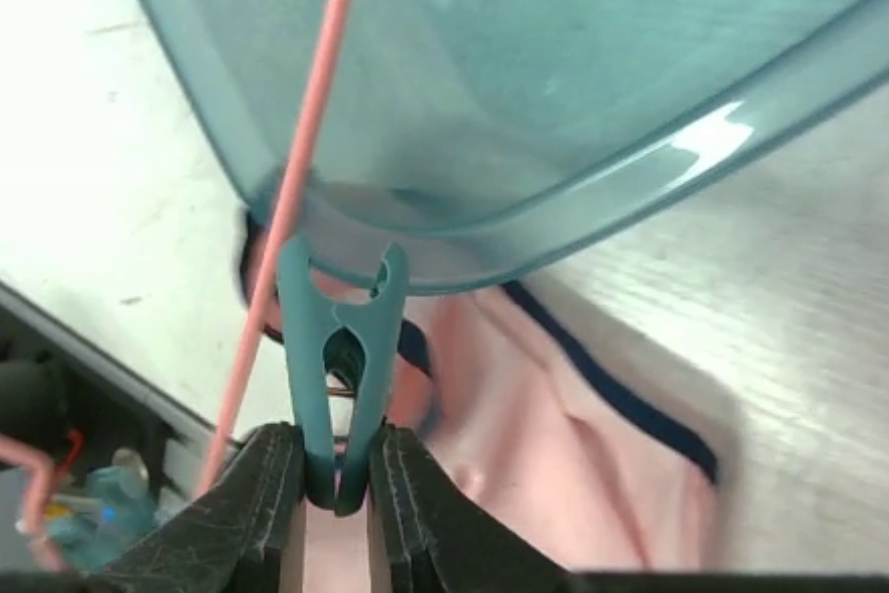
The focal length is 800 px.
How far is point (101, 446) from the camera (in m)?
0.449
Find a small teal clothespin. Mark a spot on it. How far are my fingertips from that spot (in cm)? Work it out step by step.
Where the fingertips would meet: at (324, 434), depth ~ 14.9 cm
Small teal clothespin: at (347, 341), depth ~ 14.3 cm
Forward = object depth - fingertip depth = 14.3 - 14.9 = -0.6 cm
Right of the fingertips ~ 0.4 cm
Down from the fingertips ~ -1.7 cm
Total distance = sqrt(forward**2 + right**2 + down**2) = sqrt((-0.6)**2 + 0.4**2 + (-1.7)**2) = 1.8 cm
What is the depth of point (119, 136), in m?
0.409
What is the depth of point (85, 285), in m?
0.449
